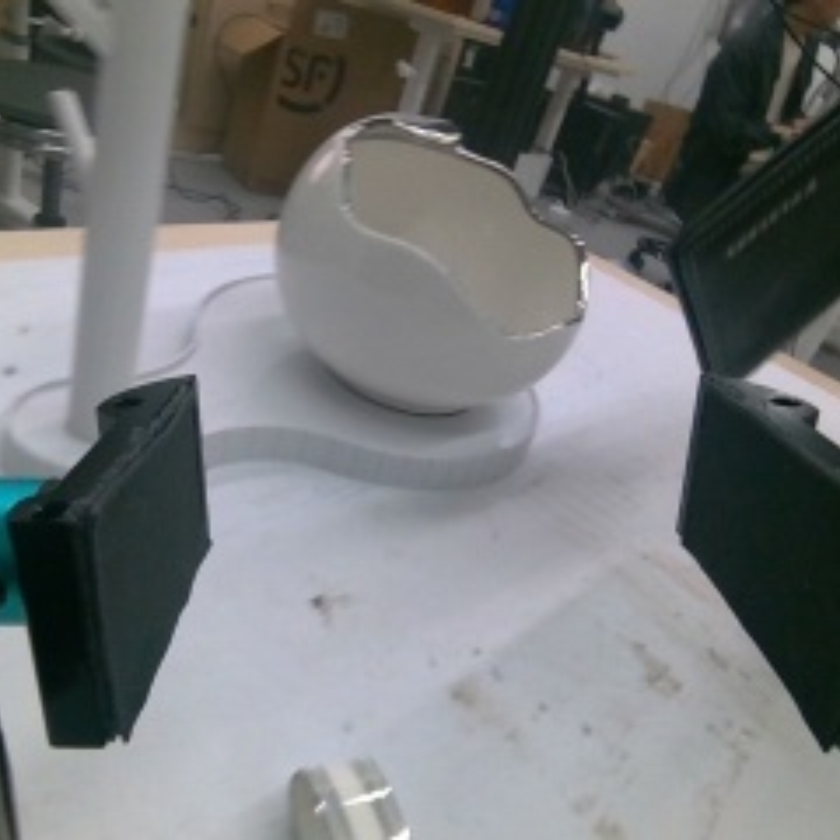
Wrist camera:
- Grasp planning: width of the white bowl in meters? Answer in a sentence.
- A grasp on the white bowl requires a jaw opening of about 0.12 m.
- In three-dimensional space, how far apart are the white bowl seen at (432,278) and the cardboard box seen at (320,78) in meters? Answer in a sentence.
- A straight line from the white bowl seen at (432,278) to the cardboard box seen at (320,78) would be 2.46 m long.
